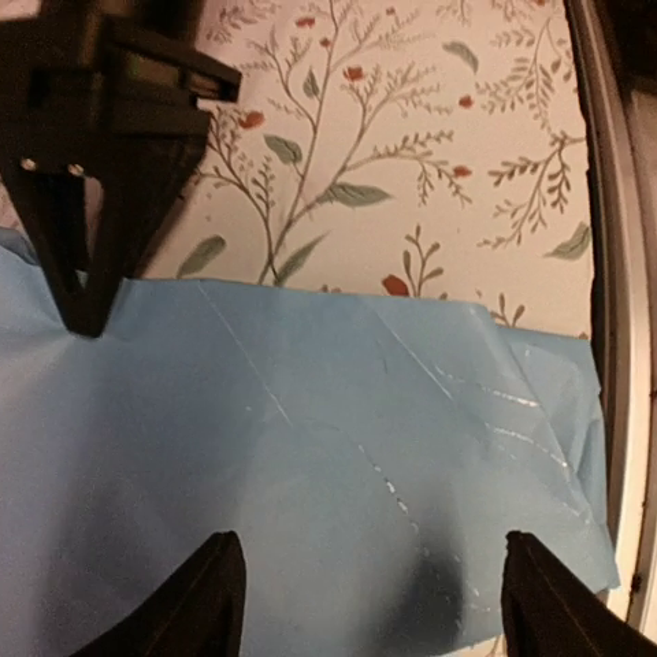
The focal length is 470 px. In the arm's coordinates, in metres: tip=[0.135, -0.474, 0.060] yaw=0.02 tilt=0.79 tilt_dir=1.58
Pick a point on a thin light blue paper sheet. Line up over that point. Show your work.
Thin light blue paper sheet: at (370, 438)
Where the gripper would land: (372, 540)
Offset right in the picture ≈ 0.000 m
Offset up in the picture ≈ 0.031 m
Picture right, in the arm's axes = (cos(yaw), sin(yaw)) = (cos(0.02), sin(0.02)) = (1.000, 0.020)
Picture up, in the arm's axes = (-sin(yaw), cos(yaw)) = (-0.020, 1.000)
Move = offset right · picture right + offset up · picture up = 0.000 · (1.000, 0.020) + 0.031 · (-0.020, 1.000) = (-0.001, 0.031) m
New position = tip + move = (0.135, -0.474) + (-0.001, 0.031) = (0.134, -0.443) m
Length of the move = √((-0.001)² + 0.031²) = 0.031 m
Lined up to begin with (within 0.02 m)? 0.031 ≥ 0.02, so no
